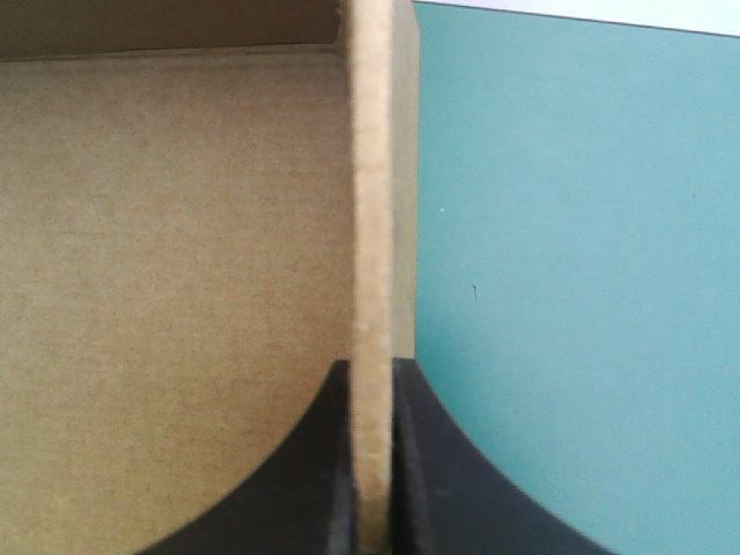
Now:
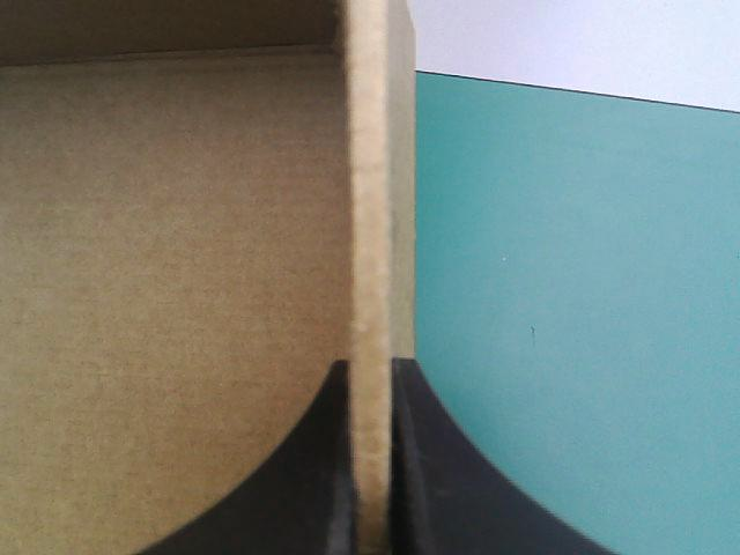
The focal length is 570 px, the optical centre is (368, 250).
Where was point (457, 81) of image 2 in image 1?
hidden
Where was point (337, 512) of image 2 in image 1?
on the gripper
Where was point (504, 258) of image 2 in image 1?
[439, 205]
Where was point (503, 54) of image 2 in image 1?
out of view
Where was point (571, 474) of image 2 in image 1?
[513, 441]
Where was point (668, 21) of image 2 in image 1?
out of view
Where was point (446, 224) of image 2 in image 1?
hidden
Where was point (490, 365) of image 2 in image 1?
[425, 327]
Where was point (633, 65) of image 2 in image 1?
out of view
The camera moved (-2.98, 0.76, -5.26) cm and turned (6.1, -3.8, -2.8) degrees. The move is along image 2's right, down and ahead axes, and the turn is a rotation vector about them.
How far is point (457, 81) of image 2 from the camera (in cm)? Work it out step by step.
Match in image 1: hidden, so can't triangulate
Depth ≈ 51.6 cm
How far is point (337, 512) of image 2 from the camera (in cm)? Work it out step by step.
Match in image 1: it moves with the camera, so can't triangulate
Depth ≈ 6.7 cm
